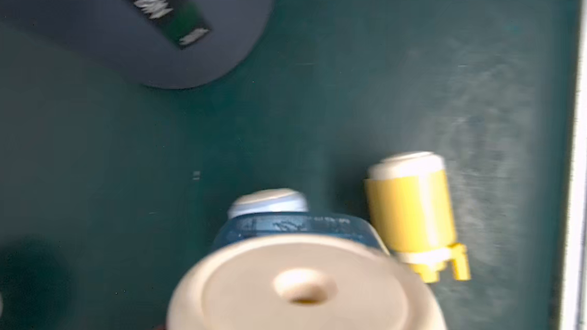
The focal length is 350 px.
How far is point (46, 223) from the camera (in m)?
0.341
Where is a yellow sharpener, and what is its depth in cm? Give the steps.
Position in the image: (407, 180)
Edge pixels: (398, 155), (430, 282)
Apparent size = sqrt((430 - 398)^2 + (282 - 155)^2) = 131 px
True size ≈ 8.8 cm
Depth = focal length * true size / apparent size = 350 * 8.8 / 131 = 23.5 cm
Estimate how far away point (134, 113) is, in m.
0.340
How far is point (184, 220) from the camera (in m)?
0.331
